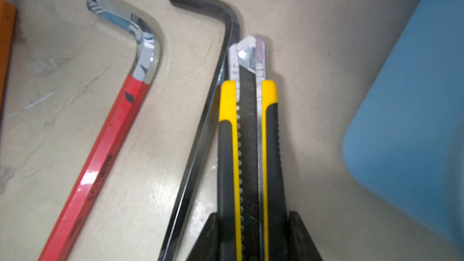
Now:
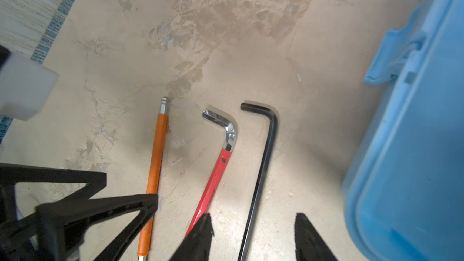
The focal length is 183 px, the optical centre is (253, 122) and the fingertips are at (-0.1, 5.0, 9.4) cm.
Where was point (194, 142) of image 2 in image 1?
[75, 65]
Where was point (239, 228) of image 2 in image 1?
[158, 221]
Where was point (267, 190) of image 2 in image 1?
[215, 155]
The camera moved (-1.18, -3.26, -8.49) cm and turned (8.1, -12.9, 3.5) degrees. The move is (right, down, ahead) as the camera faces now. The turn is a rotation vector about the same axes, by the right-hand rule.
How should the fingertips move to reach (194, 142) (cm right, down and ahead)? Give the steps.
Match in image 1: (75, 65)
Lens distortion: small
Corrected for the turn = (75, 65) rotated by (-8.1, 12.9, -3.5) degrees = (143, 107)
Disparity in x = 143 - 194 = -51 px
Pixels from centre = 143 - 253 = -110 px
Depth = (focal length * move right - pixels from centre * move ahead) / disparity = (183 * (-1.18) - (-110) * (-8.49)) / (-51) = (-215.94 - 933.9) / (-51) = -1149.84 / (-51) = 22.5 cm
Right of the camera = (x - centre x) * depth / focal length = (194 - 253) * 22.5 / 183 = -7.3 cm
Down from the camera = (y - centre y) * depth / focal length = (142 - 122) * 22.5 / 183 = 2.5 cm
Offset = (right, down, depth) - fingertips = (-7.3, 2.5, 22.5) - (-0.1, 5.0, 9.4) = (-7.2, -2.5, 13.1) cm
Between the fingers? no
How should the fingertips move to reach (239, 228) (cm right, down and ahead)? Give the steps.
Match in image 1: (158, 221)
Lens distortion: small
Corrected for the turn = (158, 221) rotated by (-8.1, 12.9, -3.5) degrees = (206, 252)
Disparity in x = 206 - 239 = -33 px
Pixels from centre = 206 - 253 = -47 px
Depth = (focal length * move right - pixels from centre * move ahead) / disparity = (183 * (-1.18) - (-47) * (-8.49)) / (-33) = (-215.94 - 399.03) / (-33) = -614.97 / (-33) = 18.6 cm
Right of the camera ~ -1.4 cm
Down from the camera ~ 10.1 cm
Offset = (right, down, depth) - fingertips = (-1.4, 10.1, 18.6) - (-0.1, 5.0, 9.4) = (-1.3, 5.1, 9.2) cm
Between the fingers? no
